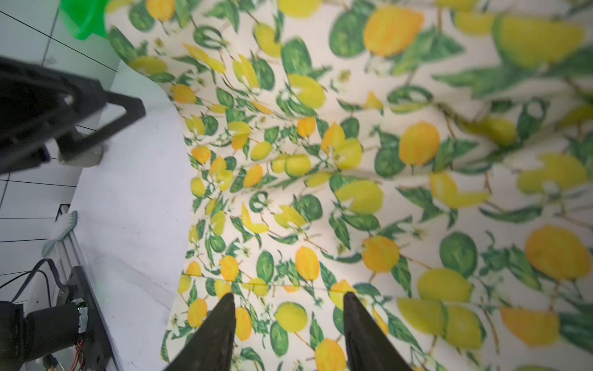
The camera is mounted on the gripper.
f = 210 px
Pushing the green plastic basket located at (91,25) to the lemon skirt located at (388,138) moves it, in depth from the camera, closer
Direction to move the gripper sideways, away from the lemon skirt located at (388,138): left.
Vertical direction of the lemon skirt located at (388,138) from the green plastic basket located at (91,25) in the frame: down
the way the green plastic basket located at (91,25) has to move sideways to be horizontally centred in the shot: right.
